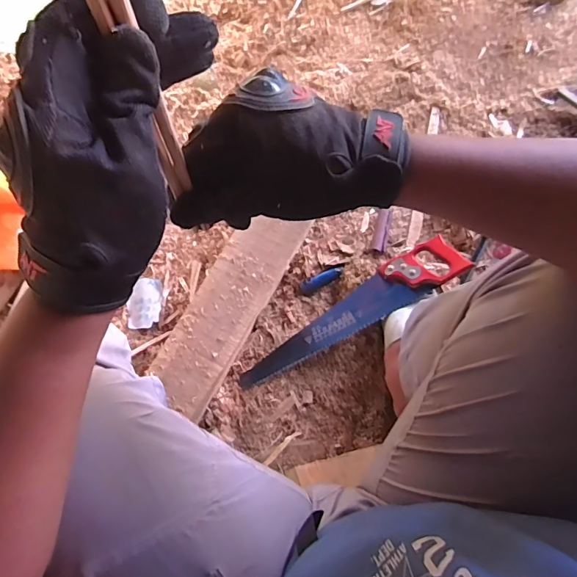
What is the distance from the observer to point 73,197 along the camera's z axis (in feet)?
0.659

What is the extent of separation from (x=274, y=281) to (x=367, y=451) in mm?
335

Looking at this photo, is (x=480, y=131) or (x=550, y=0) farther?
(x=550, y=0)

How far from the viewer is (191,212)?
0.963 ft

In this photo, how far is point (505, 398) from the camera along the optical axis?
0.344 m

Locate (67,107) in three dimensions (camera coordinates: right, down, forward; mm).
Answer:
(-100, -82, 193)

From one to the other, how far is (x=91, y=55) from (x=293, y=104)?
0.110 meters

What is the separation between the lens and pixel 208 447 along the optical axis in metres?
0.421

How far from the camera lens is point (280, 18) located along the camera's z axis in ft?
3.302

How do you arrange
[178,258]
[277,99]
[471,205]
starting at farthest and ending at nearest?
[178,258] → [471,205] → [277,99]

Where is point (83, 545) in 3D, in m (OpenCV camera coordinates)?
(-0.149, 0.186, 0.310)

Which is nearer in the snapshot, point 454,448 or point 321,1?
point 454,448

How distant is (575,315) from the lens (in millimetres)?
296

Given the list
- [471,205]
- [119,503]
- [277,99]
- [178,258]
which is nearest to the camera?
[277,99]

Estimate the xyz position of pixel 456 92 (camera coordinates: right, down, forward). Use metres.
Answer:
(0.380, -0.441, 0.964)

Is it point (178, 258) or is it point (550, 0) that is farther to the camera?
point (550, 0)

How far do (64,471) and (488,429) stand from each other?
32.5 centimetres

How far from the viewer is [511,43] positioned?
100.1 cm

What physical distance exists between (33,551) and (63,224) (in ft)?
0.703

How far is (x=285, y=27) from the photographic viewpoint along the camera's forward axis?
1.009m

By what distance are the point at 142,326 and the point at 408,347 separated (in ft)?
1.667

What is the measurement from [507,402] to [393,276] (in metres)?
0.459

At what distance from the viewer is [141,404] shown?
1.208ft
